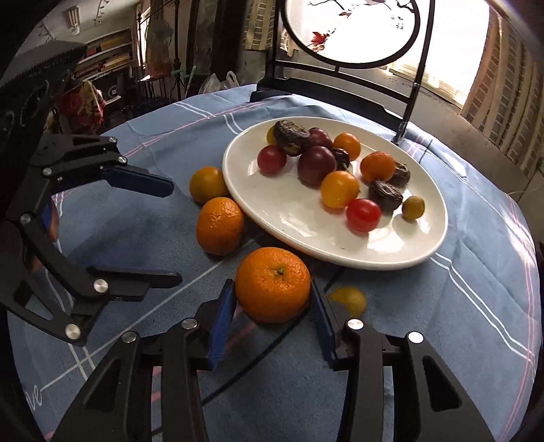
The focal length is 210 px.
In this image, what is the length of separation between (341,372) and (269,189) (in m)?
0.173

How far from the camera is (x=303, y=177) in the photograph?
210 mm

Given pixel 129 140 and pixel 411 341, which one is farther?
pixel 129 140

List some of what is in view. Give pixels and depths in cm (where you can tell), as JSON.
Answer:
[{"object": "white plate", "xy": [306, 231], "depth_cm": 17.6}, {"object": "small yellow fruit", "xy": [350, 299], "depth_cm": 12.2}, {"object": "black stand", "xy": [350, 30]}, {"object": "thin black cable", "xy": [237, 377]}]

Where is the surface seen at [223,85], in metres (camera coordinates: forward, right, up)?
(1.048, -0.310, 0.906)

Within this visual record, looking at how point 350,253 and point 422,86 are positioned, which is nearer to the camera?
point 350,253

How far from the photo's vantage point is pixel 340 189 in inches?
6.92

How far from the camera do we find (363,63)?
28.7 cm

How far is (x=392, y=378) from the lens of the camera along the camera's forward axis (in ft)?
0.333

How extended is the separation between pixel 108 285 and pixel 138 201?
0.477 ft

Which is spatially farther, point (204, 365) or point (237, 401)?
point (237, 401)

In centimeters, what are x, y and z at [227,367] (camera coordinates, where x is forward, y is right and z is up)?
(11.0, -2.9, -8.6)

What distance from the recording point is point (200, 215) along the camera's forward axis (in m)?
0.146

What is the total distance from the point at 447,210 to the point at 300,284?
0.277m

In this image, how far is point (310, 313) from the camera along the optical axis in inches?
5.42

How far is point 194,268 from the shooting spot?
15.3cm

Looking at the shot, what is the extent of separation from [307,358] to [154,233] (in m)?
0.162

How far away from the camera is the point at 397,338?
0.070m
